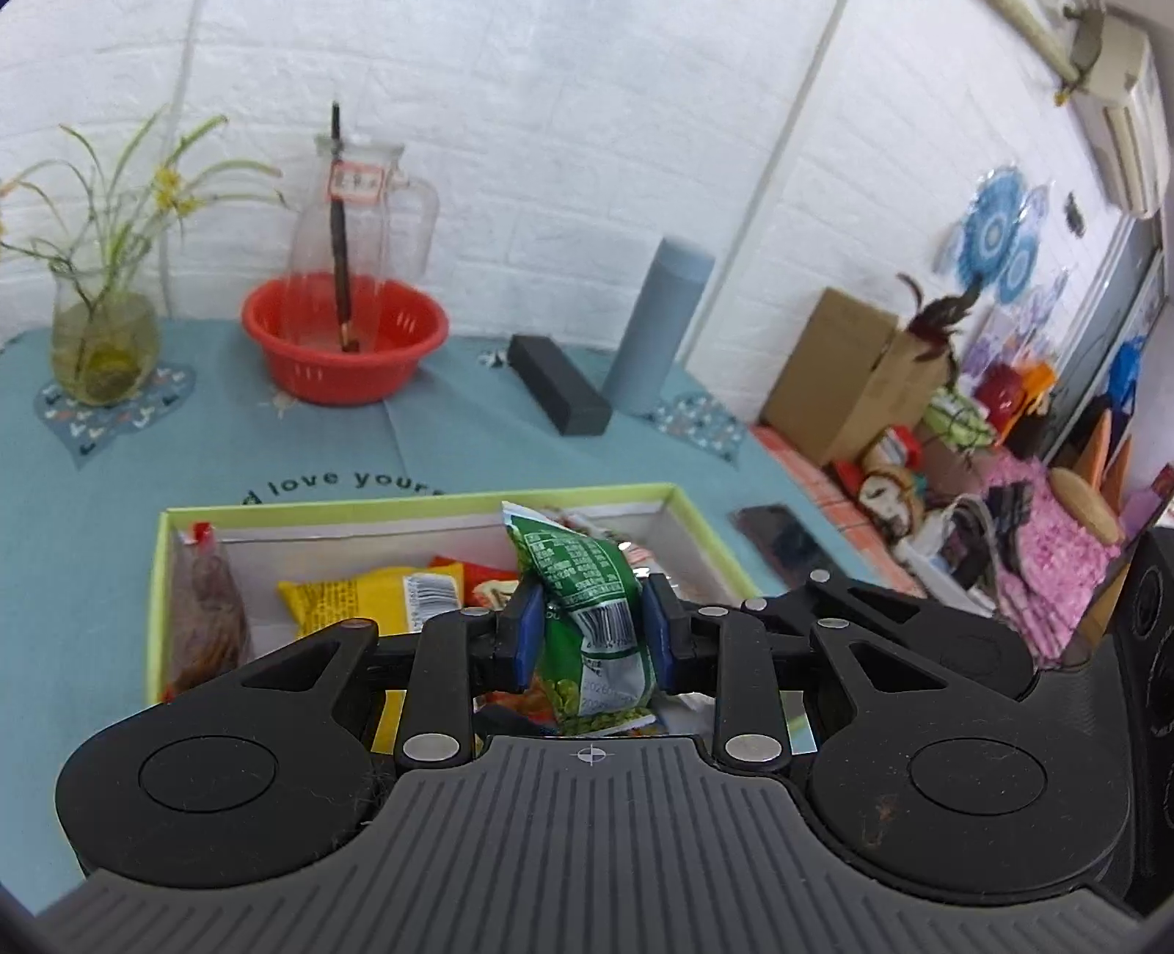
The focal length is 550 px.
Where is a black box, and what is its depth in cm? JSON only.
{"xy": [558, 382], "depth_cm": 51.8}
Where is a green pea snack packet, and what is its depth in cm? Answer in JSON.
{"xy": [588, 602], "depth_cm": 13.1}
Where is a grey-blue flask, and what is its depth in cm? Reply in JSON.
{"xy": [657, 323], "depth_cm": 52.9}
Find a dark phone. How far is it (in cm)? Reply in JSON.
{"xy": [782, 540], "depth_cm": 47.2}
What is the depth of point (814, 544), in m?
0.48
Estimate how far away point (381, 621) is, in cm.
21.1
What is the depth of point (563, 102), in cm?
46.7
